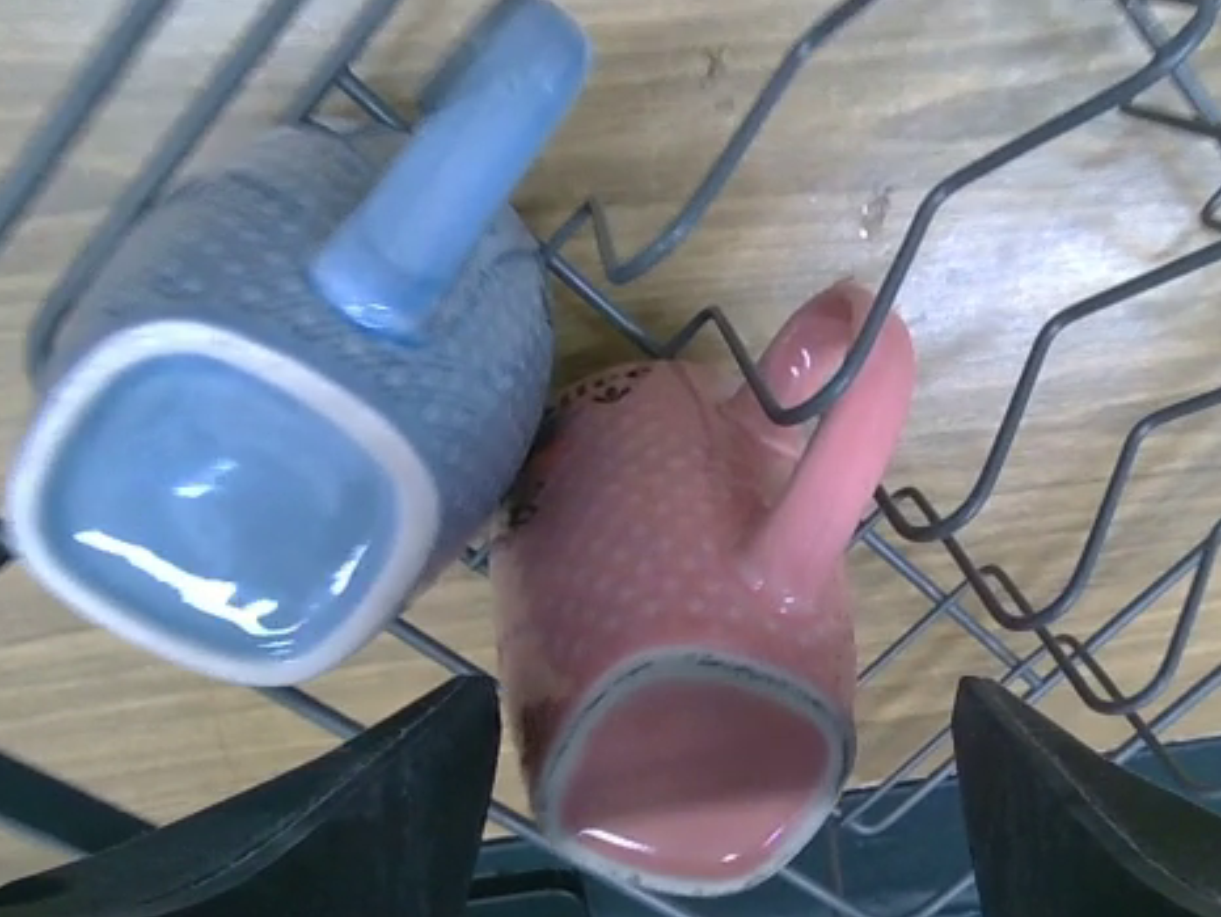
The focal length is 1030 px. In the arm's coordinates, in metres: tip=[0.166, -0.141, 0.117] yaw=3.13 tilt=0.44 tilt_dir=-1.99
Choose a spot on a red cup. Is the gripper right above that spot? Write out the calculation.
Red cup: pixel (695, 653)
Where the gripper would land: (723, 702)
Offset right in the picture ≈ -0.004 m
Offset up in the picture ≈ 0.012 m
Picture right, in the arm's axes = (cos(yaw), sin(yaw)) = (cos(3.13), sin(3.13)) = (-1.000, 0.012)
Picture up, in the arm's axes = (-sin(yaw), cos(yaw)) = (-0.012, -1.000)
Move = offset right × picture right + offset up × picture up = -0.004 × (-1.000, 0.012) + 0.012 × (-0.012, -1.000) = (0.004, -0.012) m
Target = tip + move = (0.166, -0.141) + (0.004, -0.012) = (0.170, -0.153) m
Distance to move = √(0.004² + (-0.012)²) = 0.013 m
Lined up (within 0.02 m)? 0.013 < 0.02, so yes
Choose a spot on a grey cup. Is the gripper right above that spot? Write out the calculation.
Grey cup: pixel (276, 457)
Where the gripper would land: (723, 702)
Offset right in the picture ≈ -0.051 m
Offset up in the picture ≈ 0.043 m
Picture right, in the arm's axes = (cos(yaw), sin(yaw)) = (cos(3.13), sin(3.13)) = (-1.000, 0.012)
Picture up, in the arm's axes = (-sin(yaw), cos(yaw)) = (-0.012, -1.000)
Move = offset right × picture right + offset up × picture up = -0.051 × (-1.000, 0.012) + 0.043 × (-0.012, -1.000) = (0.050, -0.044) m
Target = tip + move = (0.166, -0.141) + (0.050, -0.044) = (0.216, -0.185) m
Distance to move = √(0.050² + (-0.044)²) = 0.067 m
Lined up (within 0.02 m)? 0.067 ≥ 0.02, so no
